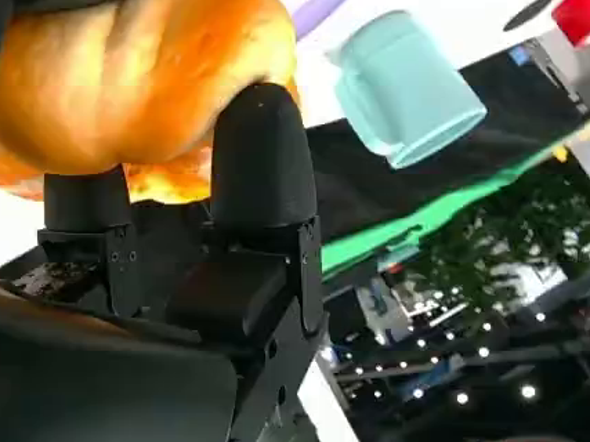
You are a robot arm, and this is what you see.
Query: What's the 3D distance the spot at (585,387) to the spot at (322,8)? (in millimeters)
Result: 5287 millimeters
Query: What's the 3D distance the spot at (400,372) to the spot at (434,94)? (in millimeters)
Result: 5226 millimeters
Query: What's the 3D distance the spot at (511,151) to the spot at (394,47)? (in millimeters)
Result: 622 millimeters
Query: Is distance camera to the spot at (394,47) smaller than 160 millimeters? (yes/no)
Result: no
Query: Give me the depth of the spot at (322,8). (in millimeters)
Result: 287 millimeters
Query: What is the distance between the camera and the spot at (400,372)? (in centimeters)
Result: 529.1 centimeters
